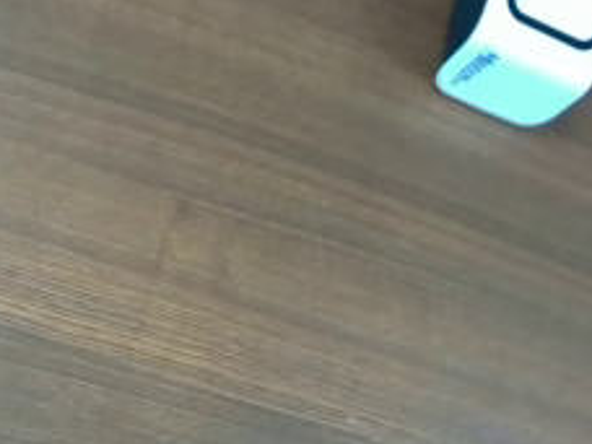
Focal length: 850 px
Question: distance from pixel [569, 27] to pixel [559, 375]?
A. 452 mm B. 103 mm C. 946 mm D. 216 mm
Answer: D.

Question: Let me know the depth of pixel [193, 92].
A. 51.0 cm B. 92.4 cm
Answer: A.

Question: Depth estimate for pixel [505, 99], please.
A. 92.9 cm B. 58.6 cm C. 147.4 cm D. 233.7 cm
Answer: B.

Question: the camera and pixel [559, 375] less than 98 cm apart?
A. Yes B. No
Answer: A.

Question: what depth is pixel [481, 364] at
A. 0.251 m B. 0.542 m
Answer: B.

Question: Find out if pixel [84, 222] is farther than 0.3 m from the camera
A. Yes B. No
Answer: A.

